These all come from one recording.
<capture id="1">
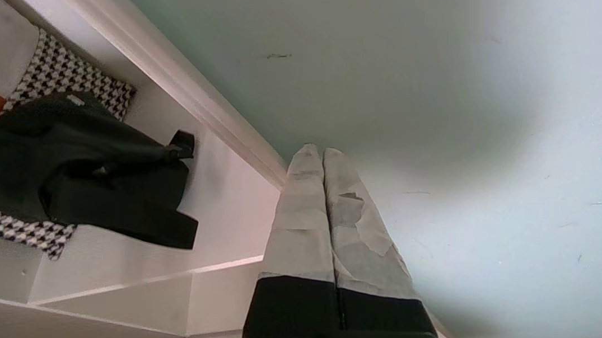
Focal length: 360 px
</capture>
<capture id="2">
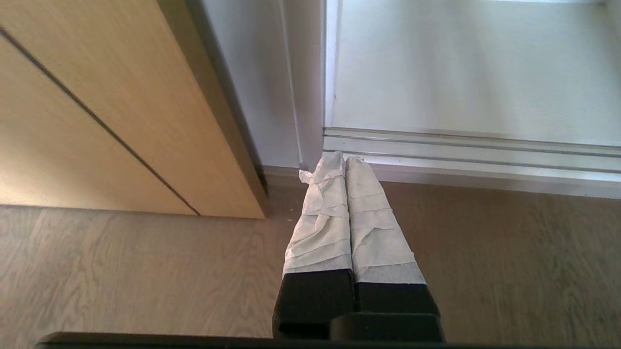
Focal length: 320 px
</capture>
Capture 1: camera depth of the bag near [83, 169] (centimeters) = 44.8
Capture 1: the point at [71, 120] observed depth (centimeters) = 52.3
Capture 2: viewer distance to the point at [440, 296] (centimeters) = 64.9
